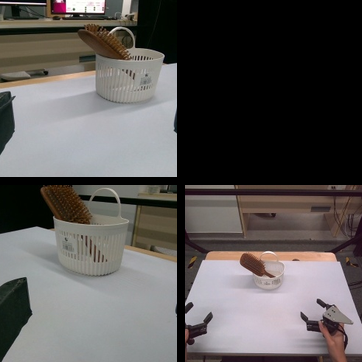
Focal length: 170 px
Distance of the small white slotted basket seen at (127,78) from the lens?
35.8 centimeters

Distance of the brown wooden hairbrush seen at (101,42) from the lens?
31.6 centimeters

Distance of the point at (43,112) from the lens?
33.9 centimeters

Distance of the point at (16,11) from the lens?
165.9 centimeters

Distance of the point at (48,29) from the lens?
112.0 centimeters

